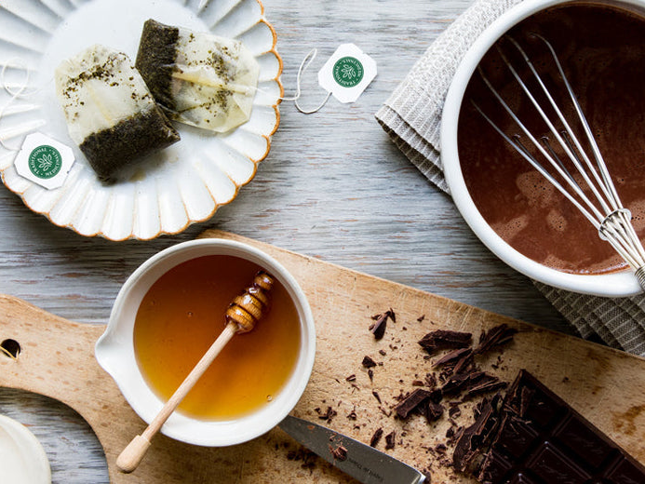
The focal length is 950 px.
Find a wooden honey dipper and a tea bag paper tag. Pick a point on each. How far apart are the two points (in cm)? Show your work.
Wooden honey dipper: at (235, 325), depth: about 48.7 cm
Tea bag paper tag: at (44, 161), depth: about 52.2 cm
Offset in the image plane: about 14.1 cm
Depth offset = 52.2 - 48.7 = 3.5 cm
Straight-line distance = sqrt(offset in the image plane^2 + depth offset^2) = sqrt(14.1^2 + 3.5^2) = 14.5 cm
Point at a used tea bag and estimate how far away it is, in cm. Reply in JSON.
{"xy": [110, 110], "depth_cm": 52.0}
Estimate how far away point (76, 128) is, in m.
0.52
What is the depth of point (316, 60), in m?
0.54
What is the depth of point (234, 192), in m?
0.52
